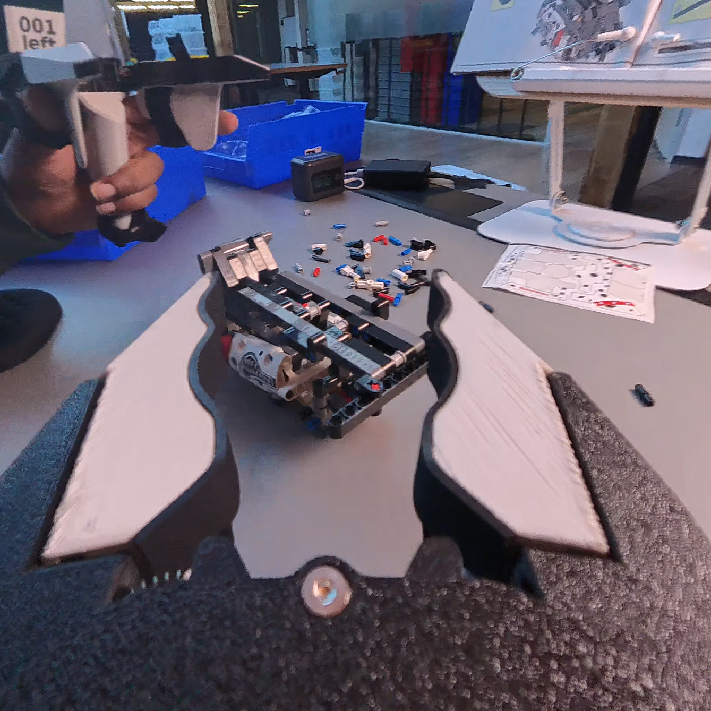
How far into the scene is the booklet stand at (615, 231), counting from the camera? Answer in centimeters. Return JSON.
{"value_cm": 47.0}

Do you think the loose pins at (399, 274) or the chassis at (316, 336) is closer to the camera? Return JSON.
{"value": "chassis"}

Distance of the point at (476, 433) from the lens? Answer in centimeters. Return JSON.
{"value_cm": 8.1}

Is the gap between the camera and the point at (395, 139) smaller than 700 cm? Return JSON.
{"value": true}

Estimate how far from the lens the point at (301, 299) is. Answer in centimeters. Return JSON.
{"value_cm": 26.2}

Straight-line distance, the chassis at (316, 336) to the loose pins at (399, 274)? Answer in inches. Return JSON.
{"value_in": 8.6}

